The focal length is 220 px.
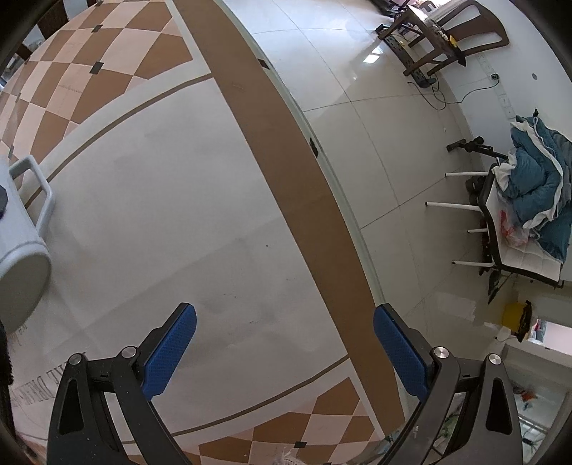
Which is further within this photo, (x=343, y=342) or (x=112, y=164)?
(x=343, y=342)

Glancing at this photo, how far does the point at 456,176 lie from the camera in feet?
3.891

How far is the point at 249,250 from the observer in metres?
0.126

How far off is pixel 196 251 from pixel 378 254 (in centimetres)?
103.6

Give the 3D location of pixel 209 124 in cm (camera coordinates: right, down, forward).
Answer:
(-4.5, -7.1, 11.4)

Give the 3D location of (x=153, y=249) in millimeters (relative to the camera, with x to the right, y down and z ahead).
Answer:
(-75, 3, 112)

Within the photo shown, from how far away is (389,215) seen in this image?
1.018 m

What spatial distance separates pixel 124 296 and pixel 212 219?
0.248ft

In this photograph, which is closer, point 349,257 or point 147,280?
point 147,280

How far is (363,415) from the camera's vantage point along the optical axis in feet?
0.544

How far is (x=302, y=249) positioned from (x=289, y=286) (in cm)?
2.4

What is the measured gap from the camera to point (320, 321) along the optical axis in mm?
141

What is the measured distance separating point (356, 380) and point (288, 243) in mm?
134

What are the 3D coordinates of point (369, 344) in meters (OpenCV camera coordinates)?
(0.069, 0.081, 0.154)

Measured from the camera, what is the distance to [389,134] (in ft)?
3.266

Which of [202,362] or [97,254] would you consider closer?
[97,254]

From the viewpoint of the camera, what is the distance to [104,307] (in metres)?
0.104

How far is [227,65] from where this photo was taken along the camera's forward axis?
0.112 meters

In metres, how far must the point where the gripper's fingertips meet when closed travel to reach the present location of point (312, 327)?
0.029

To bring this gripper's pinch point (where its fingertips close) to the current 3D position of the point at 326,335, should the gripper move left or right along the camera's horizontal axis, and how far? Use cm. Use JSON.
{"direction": "right", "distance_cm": 2.9}

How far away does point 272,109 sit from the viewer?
0.122 meters

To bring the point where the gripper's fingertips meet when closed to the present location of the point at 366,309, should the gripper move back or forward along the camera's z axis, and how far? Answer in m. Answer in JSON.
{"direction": "forward", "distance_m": 0.021}

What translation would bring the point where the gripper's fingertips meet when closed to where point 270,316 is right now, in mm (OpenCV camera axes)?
(-9, 9, 3)

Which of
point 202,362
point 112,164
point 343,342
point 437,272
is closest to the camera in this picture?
point 112,164

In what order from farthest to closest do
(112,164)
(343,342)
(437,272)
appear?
1. (437,272)
2. (343,342)
3. (112,164)

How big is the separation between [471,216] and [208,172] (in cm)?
190.8

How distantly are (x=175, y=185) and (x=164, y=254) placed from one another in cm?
4.0
